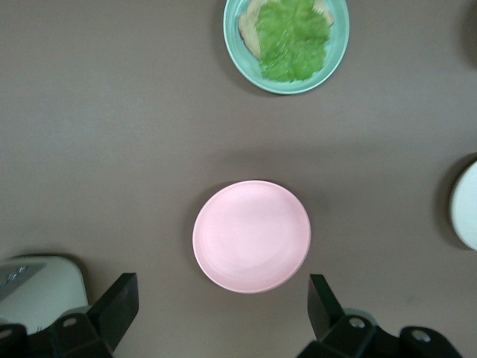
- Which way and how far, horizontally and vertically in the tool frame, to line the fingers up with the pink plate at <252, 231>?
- right: 3.0 centimetres / down: 5.4 centimetres
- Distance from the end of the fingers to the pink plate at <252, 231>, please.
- 34.4 centimetres
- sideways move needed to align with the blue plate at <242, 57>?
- right: 1.2 centimetres
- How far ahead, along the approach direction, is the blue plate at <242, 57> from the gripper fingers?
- 30.6 centimetres
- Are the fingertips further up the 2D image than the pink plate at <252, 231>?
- no
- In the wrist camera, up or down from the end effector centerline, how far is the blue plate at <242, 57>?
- up: 23.0 centimetres
